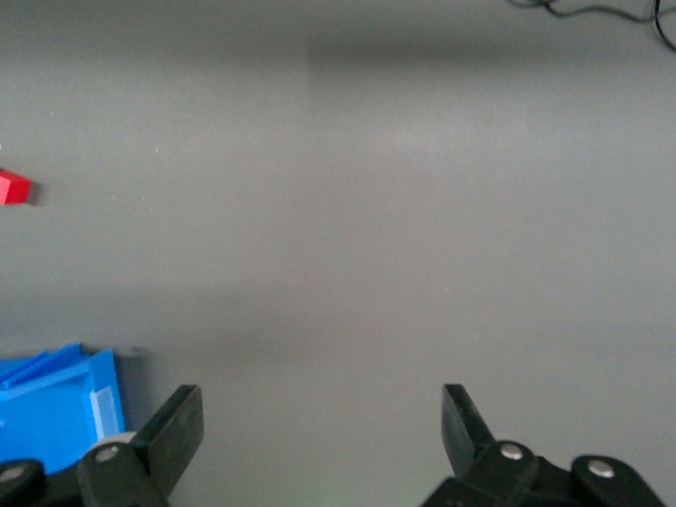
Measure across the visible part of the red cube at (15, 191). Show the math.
Actual span: about 3.9 cm
Edge pixels: (15, 174), (15, 203)
Span in pixels = 203 - 174 = 29 px
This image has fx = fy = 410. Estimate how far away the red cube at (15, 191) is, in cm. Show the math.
Depth = focal length * actual span / span in pixels = 410 * 3.9 / 29 = 55.1 cm
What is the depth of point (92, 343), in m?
0.612
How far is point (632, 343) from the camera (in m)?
0.613
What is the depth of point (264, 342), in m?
0.613
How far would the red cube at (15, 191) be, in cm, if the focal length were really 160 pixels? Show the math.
Depth = focal length * actual span / span in pixels = 160 * 3.9 / 29 = 21.5 cm
